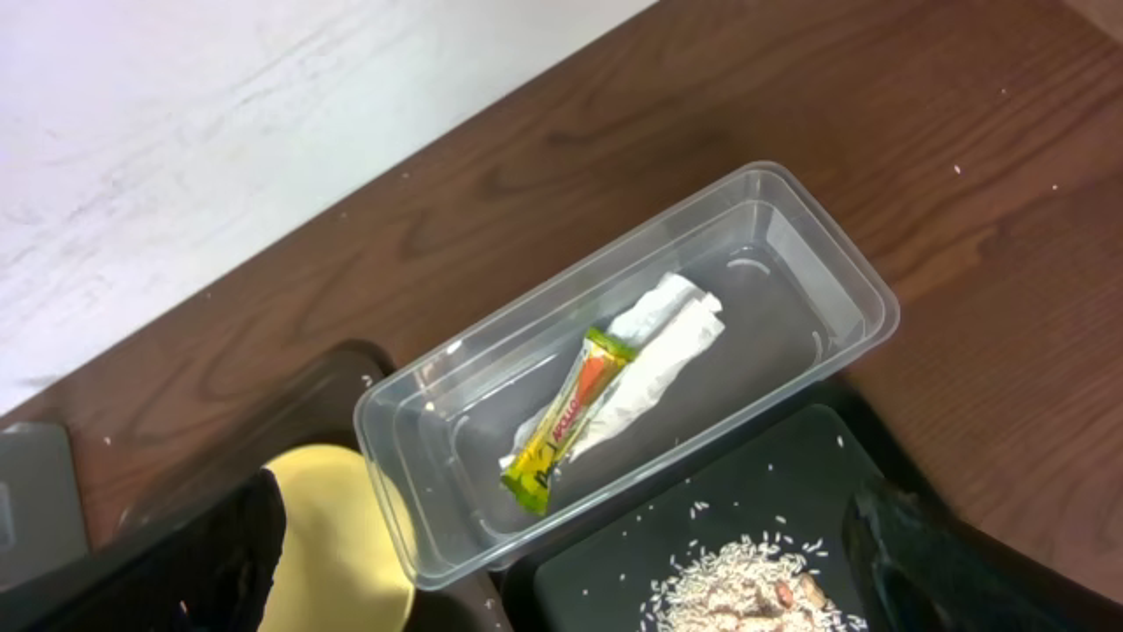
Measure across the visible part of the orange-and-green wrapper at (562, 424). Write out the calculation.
Physical span ≈ 13.3 cm
Endpoints: (519, 500), (612, 339)
Span in pixels = √((612 − 519)² + (500 − 339)²) = 186 px
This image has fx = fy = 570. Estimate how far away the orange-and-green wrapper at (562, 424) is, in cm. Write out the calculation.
Depth = focal length × physical span ÷ span in pixels = 570 × 13.3 ÷ 186 = 40.8 cm
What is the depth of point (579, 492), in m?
0.416
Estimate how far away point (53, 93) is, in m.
0.372
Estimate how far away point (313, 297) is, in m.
0.542
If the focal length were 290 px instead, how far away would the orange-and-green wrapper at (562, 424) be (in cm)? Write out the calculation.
Depth = focal length × physical span ÷ span in pixels = 290 × 13.3 ÷ 186 = 20.7 cm
